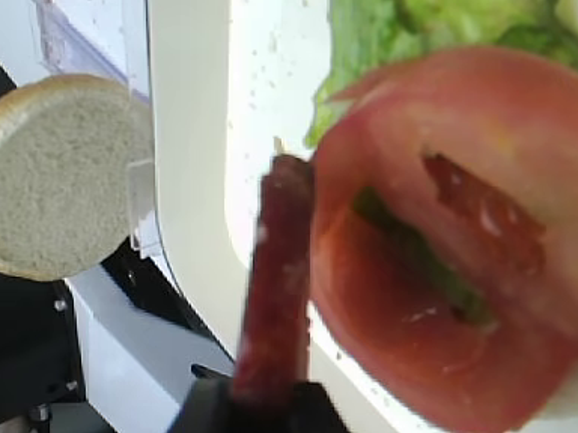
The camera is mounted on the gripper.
camera to pixel column 137, row 139 distance pls
In cm, please. Format: JSON
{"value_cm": 28.4}
Is pixel column 209, row 376 farther from the camera than pixel column 235, row 227, or is it the other way around? Format: JSON
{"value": "pixel column 209, row 376"}
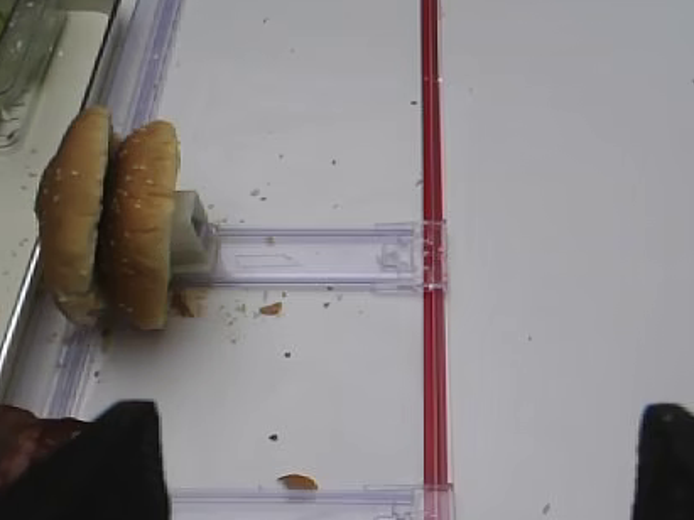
camera to pixel column 588, row 407 distance pls
In cm, please. Format: JSON
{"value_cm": 35.8}
Is pixel column 693, row 195 farther from the camera than pixel column 316, row 431, or is it the other way around? Format: JSON
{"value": "pixel column 693, row 195"}
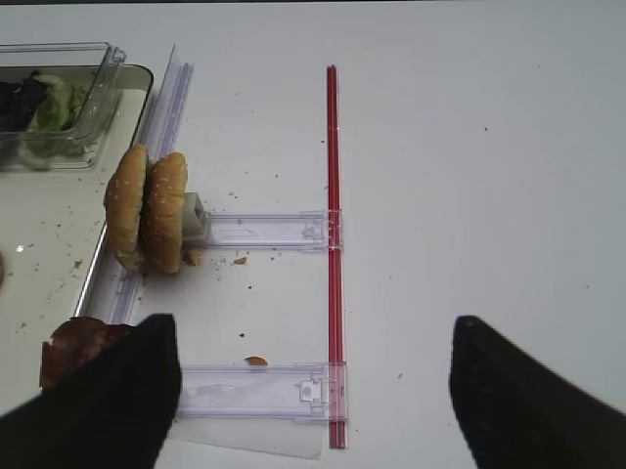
camera to pixel column 552, row 177 distance pls
In cm, please. Format: JSON
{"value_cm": 44.3}
Is pixel column 180, row 17 farther from the camera than pixel column 377, row 344, or is it the other way around? Format: JSON
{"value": "pixel column 180, row 17"}
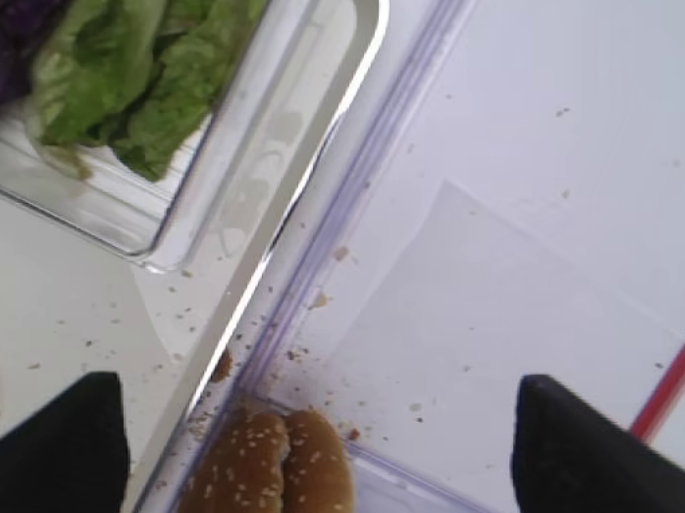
camera to pixel column 590, row 293 distance pls
In cm, please. Format: JSON
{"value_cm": 28.9}
